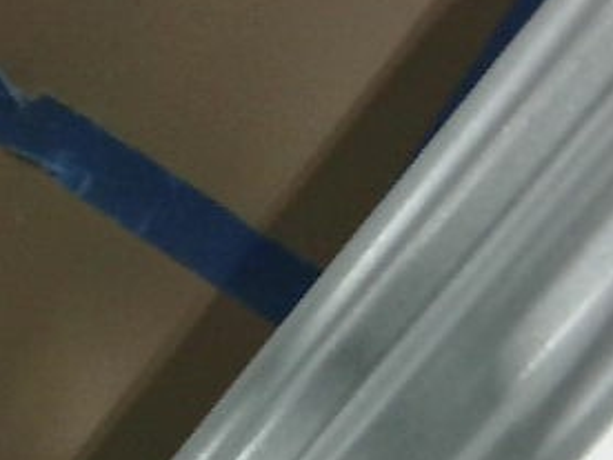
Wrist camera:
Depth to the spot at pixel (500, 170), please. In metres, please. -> Maybe 0.142 metres.
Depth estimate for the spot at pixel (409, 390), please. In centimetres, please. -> Close to 14.5 centimetres.
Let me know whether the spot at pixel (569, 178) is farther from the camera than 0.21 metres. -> no
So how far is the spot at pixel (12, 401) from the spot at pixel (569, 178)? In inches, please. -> It comes to 3.3 inches.
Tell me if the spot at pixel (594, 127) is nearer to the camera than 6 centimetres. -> no
